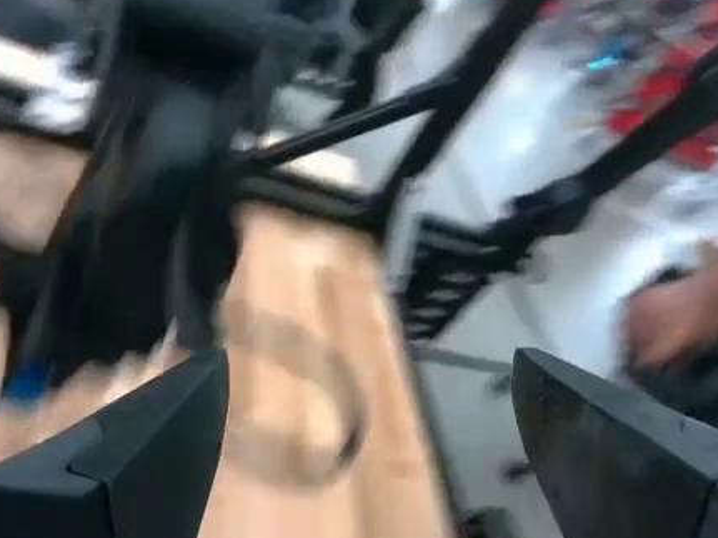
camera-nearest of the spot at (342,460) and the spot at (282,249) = The spot at (342,460)
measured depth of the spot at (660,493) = 7 cm
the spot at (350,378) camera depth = 56 cm
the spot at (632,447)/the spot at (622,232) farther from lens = The spot at (622,232)
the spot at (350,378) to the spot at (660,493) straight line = 50 cm
